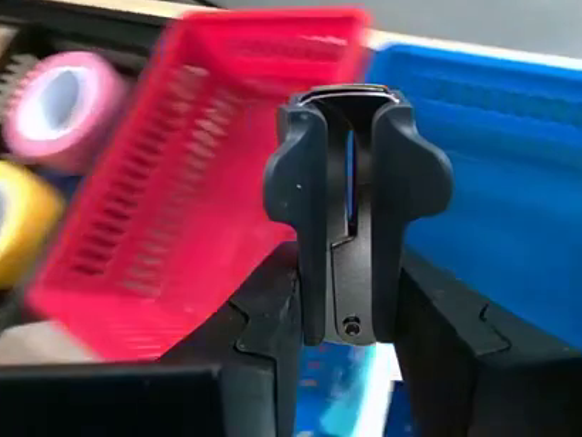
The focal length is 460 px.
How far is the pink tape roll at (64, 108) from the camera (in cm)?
24.4
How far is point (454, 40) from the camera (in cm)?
123.0
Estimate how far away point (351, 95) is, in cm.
8.1
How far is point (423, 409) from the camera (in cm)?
7.9
